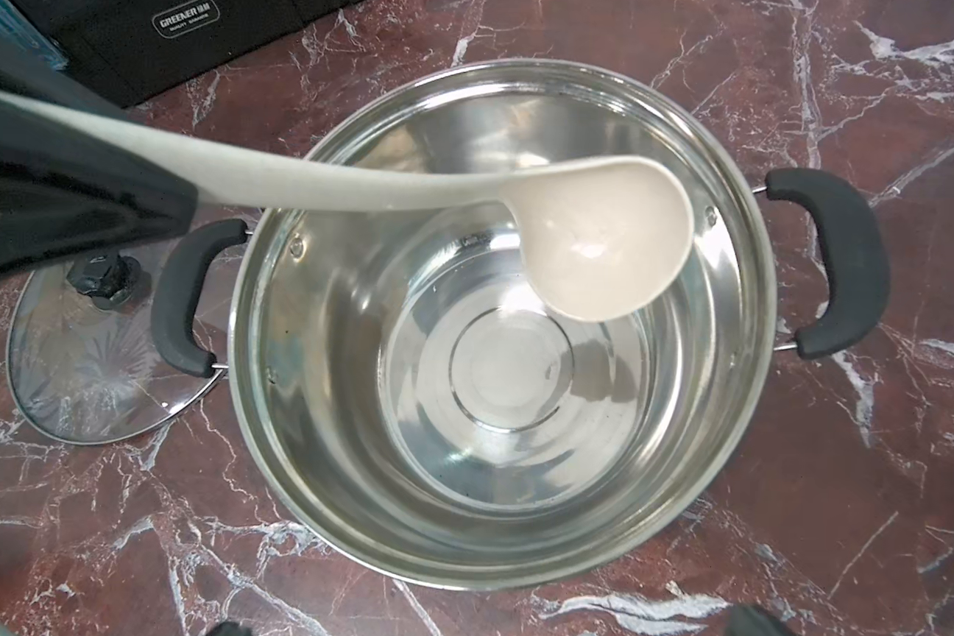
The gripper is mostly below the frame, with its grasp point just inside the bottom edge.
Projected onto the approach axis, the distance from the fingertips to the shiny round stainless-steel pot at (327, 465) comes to 13.9 centimetres.
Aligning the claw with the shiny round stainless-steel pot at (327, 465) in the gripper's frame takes 8.2 centimetres left and 7.5 centimetres down.
